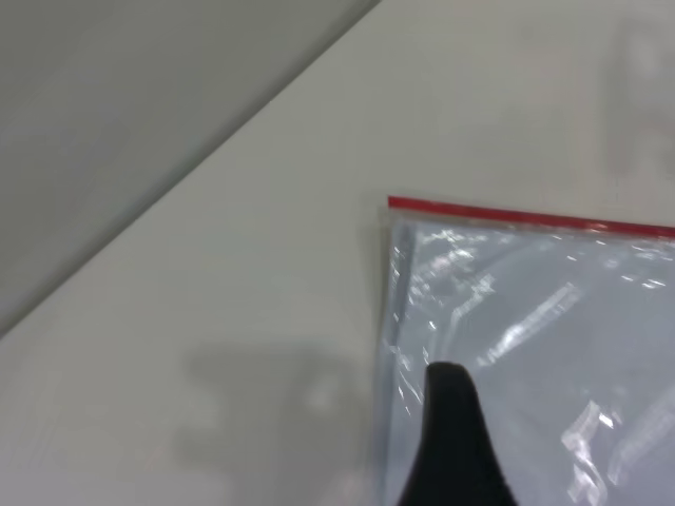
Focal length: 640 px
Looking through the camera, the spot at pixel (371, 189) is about 52.6 cm away.
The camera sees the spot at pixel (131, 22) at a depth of 38.7 cm.
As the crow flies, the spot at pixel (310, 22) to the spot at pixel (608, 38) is 26.0 cm.
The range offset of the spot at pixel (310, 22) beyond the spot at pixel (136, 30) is 13.8 cm.
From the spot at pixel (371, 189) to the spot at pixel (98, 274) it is 22.4 cm.
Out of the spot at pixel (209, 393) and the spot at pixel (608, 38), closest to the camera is the spot at pixel (209, 393).
